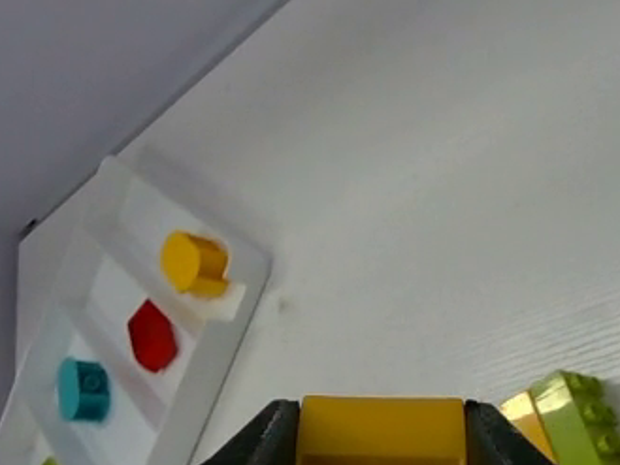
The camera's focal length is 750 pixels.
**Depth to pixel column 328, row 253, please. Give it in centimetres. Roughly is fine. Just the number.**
52

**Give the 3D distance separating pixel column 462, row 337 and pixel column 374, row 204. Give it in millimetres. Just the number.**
122

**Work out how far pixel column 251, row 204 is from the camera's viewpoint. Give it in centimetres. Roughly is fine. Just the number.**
61

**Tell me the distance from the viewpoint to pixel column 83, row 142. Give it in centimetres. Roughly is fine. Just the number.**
83

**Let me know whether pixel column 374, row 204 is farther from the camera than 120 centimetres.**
no

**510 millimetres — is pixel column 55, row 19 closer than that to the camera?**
no

